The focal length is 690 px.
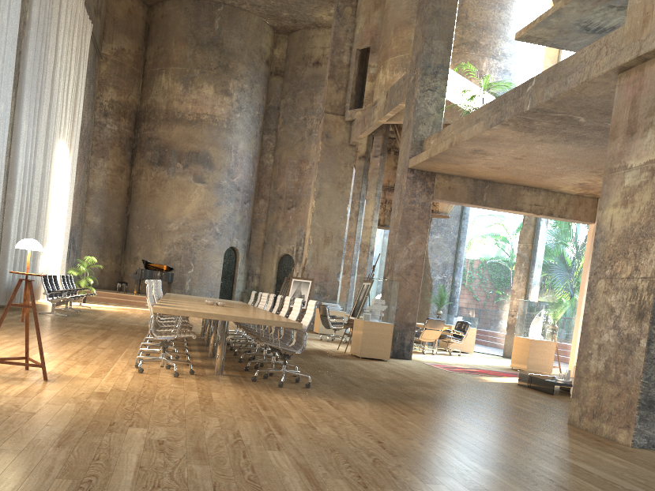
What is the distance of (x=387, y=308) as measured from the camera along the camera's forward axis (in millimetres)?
54016

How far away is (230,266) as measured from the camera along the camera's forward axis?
27732mm

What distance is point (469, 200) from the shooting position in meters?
14.6

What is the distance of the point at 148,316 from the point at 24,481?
15100 millimetres

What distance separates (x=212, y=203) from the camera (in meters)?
26.9

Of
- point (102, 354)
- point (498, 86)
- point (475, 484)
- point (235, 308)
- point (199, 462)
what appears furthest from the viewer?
point (498, 86)

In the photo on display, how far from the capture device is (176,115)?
26.9 meters

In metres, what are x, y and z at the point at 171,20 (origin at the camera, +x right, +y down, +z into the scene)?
(-5.94, -8.46, 27.33)

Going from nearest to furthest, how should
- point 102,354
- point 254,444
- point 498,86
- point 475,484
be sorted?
point 475,484 < point 254,444 < point 102,354 < point 498,86

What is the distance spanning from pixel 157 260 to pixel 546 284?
2171cm

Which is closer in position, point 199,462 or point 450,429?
point 199,462

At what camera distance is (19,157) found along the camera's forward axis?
48.1 ft

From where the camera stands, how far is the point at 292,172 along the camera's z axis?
28288 millimetres

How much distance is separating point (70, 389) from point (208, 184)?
2137 centimetres

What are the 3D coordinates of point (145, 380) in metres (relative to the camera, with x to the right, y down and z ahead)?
(-1.86, 1.38, 6.94)

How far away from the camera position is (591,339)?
7520 millimetres

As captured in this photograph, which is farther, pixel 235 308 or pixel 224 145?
pixel 224 145

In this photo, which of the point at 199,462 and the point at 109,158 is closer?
the point at 199,462

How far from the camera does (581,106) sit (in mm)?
9183

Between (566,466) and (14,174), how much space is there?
12.9 m

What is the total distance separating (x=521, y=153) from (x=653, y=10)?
15.0 feet

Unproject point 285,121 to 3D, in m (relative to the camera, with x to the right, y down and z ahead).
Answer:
(-1.71, -4.95, 28.94)

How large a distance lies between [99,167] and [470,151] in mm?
17929
